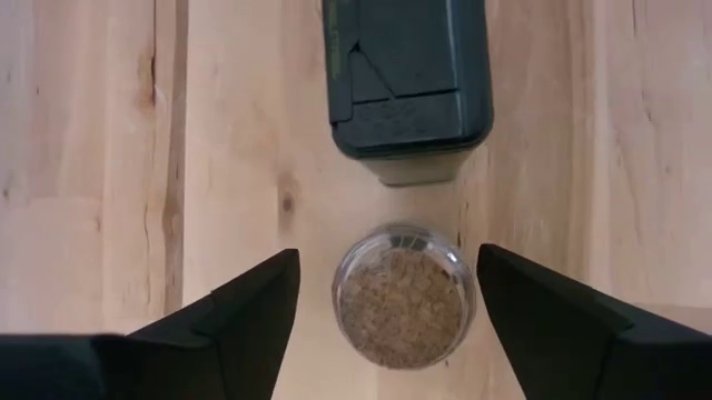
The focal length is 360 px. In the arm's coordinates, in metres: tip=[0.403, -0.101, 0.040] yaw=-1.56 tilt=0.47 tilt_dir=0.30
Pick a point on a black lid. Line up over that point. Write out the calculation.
Black lid: at (406, 45)
Spot straight below the gripper: (392, 266)
Gap right in the picture ≈ 0.006 m
Gap up in the picture ≈ 0.044 m
Picture right, in the arm's axes = (cos(yaw), sin(yaw)) = (cos(-1.56), sin(-1.56)) = (0.011, -1.000)
Picture up, in the arm's axes = (-sin(yaw), cos(yaw)) = (1.000, 0.011)
Move = gap right × picture right + gap up × picture up = 0.006 × (0.011, -1.000) + 0.044 × (1.000, 0.011) = (0.044, -0.006) m
New position = tip + move = (0.403, -0.101) + (0.044, -0.006) = (0.447, -0.107) m
Length of the move = √(0.044² + (-0.006)²) = 0.044 m
Lined up already (within 0.02 m)? 0.044 ≥ 0.02, so no
